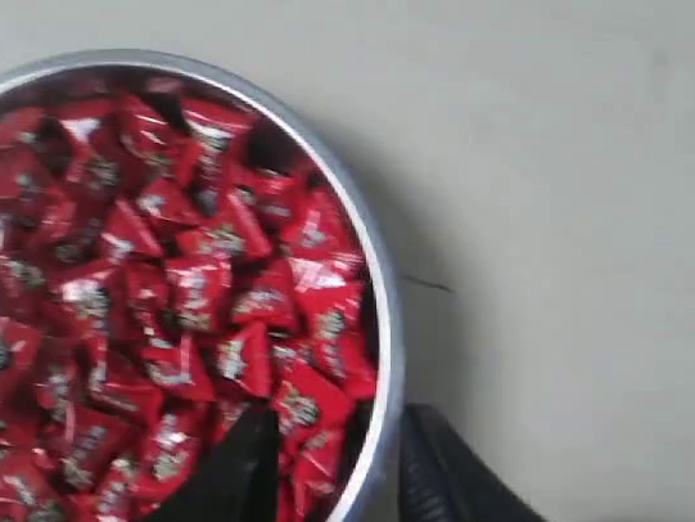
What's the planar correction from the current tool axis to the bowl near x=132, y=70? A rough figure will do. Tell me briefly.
It's 0.08 m to the left and 0.06 m up.
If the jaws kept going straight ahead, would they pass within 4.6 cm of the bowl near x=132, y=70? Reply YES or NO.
NO
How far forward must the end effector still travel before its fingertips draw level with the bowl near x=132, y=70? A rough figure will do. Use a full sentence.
The remaining forward travel before the fingers are even with the bowl near x=132, y=70 is 0.18 m.
